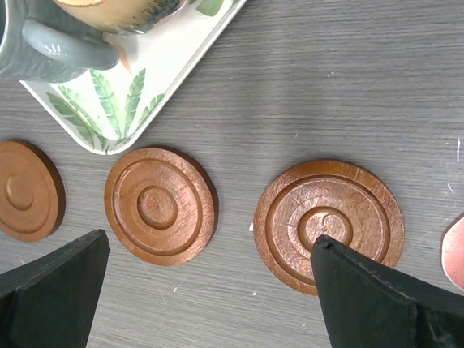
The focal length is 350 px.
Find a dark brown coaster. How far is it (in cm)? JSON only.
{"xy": [327, 198], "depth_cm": 25.9}
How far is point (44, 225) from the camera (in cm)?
36.4
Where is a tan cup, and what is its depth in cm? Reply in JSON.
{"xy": [117, 16], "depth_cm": 20.2}
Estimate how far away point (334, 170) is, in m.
0.251
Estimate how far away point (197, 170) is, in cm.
28.8
